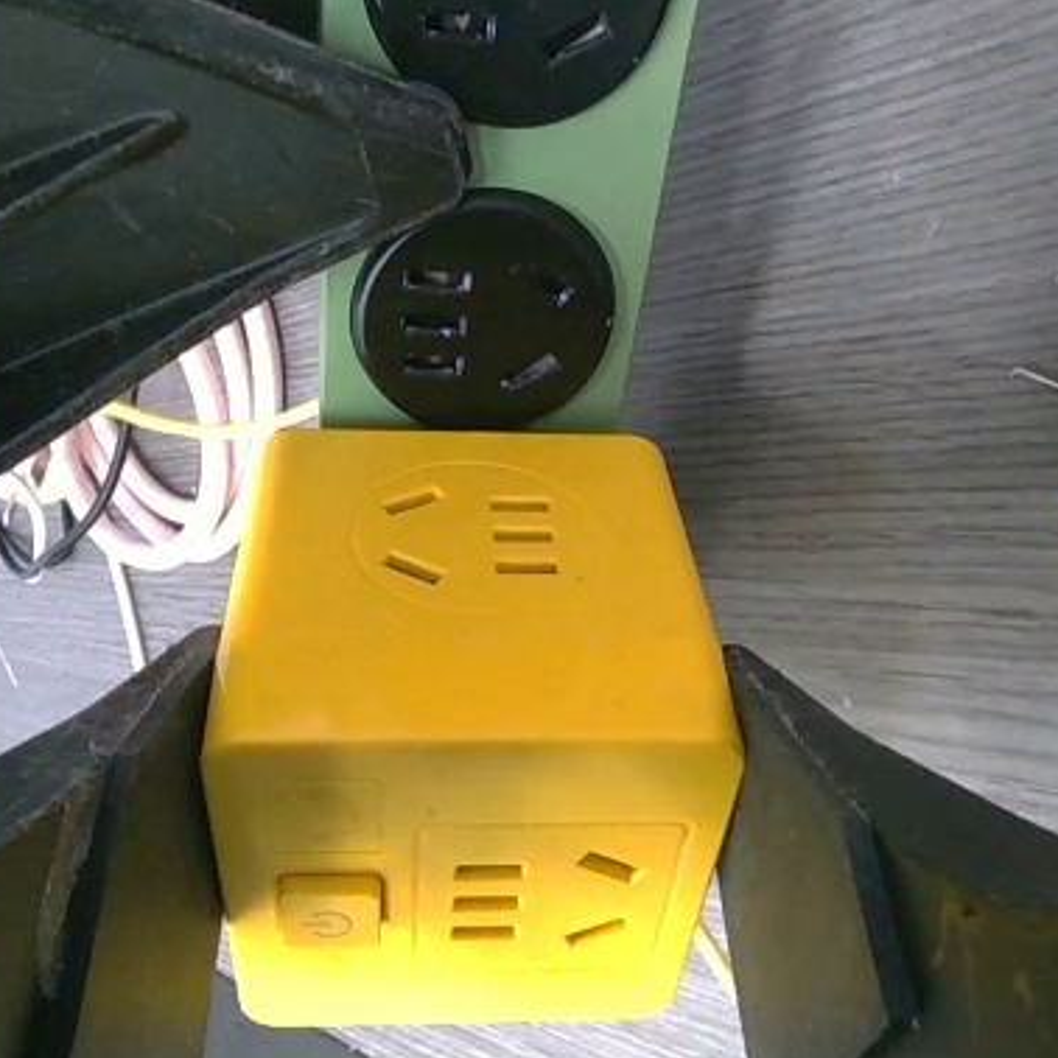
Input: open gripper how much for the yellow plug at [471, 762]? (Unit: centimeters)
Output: 5.5 cm
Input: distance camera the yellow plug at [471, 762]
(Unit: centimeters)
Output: 11.2 cm
